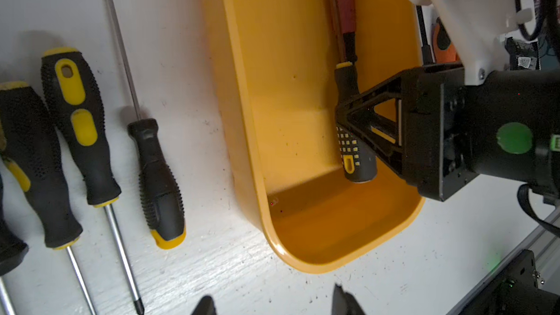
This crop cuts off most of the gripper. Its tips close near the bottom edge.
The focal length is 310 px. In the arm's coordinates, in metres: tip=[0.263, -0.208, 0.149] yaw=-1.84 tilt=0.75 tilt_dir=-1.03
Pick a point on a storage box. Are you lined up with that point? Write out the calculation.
Storage box: pixel (268, 32)
Going straight down, the gripper lands at: (176, 229)
Error right in the picture: about 0.075 m
Error up in the picture: about 0.132 m
Picture right, in the arm's axes = (cos(yaw), sin(yaw)) = (cos(-1.84), sin(-1.84)) = (-0.266, -0.964)
Picture up, in the arm's axes = (-sin(yaw), cos(yaw)) = (0.964, -0.266)
Move = error right * picture right + error up * picture up = 0.075 * (-0.266, -0.964) + 0.132 * (0.964, -0.266) = (0.107, -0.107) m
Goal = tip + move = (0.263, -0.208) + (0.107, -0.107) = (0.370, -0.315) m
Distance to move = sqrt(0.107^2 + (-0.107)^2) = 0.151 m
Lined up (within 0.02 m)? 0.151 >= 0.02, so no
